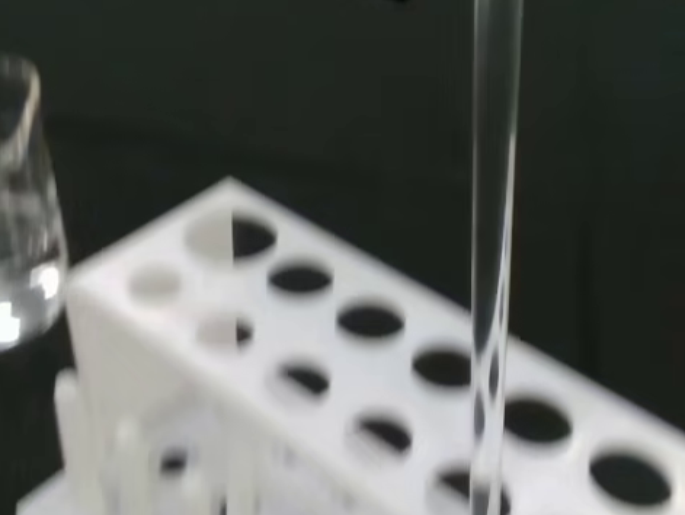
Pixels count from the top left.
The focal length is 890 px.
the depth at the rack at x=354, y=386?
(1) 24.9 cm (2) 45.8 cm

1

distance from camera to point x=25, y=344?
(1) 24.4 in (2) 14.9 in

2

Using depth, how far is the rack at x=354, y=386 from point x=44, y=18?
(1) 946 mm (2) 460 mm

2

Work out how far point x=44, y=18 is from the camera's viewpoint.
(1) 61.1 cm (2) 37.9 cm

1

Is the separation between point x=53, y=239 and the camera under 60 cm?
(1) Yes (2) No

1

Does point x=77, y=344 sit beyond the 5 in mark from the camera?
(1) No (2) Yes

2

